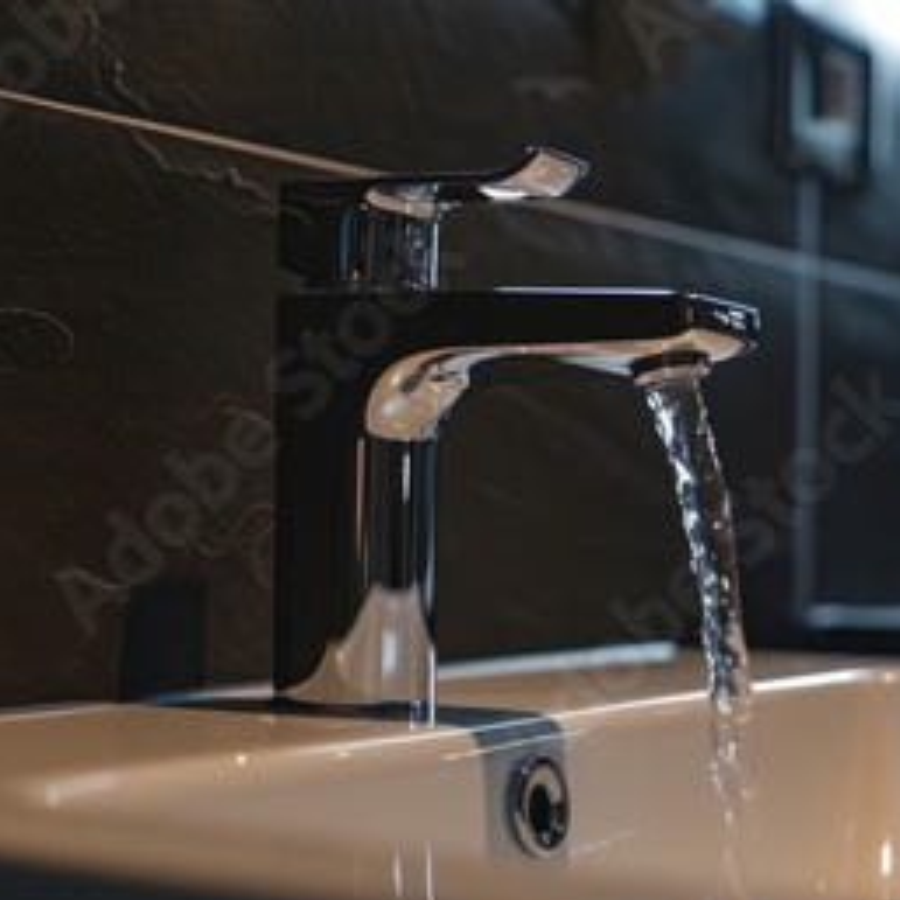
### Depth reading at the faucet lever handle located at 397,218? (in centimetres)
about 90.2 cm

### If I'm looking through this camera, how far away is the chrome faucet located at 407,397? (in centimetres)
about 90.6 cm

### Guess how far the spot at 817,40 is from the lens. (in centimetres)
about 131.3 cm

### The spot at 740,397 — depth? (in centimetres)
about 124.8 cm

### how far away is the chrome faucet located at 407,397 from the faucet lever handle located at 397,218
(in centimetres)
about 5.4 cm

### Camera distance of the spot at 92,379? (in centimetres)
about 91.3 cm

